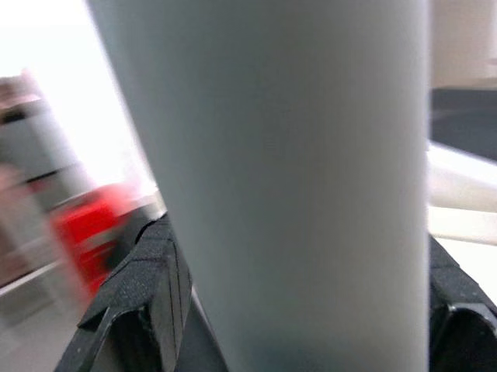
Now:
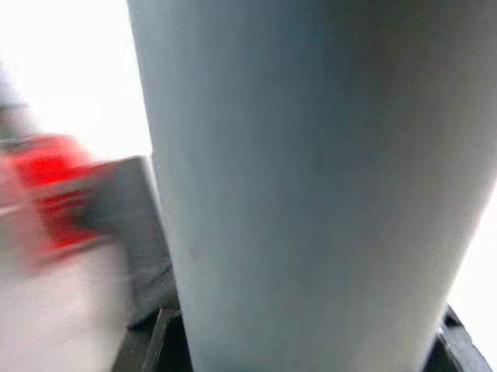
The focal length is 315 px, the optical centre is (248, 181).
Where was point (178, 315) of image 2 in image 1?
on the gripper
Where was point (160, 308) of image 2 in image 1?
on the gripper
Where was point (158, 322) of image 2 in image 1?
on the gripper
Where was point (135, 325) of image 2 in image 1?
on the gripper
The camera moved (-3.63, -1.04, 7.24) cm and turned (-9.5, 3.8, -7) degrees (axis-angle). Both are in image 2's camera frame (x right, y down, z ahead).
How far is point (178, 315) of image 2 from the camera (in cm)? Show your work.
Match in image 1: it moves with the camera, so can't triangulate
Depth ≈ 6.6 cm
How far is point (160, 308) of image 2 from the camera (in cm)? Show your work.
Match in image 1: it moves with the camera, so can't triangulate
Depth ≈ 6.7 cm
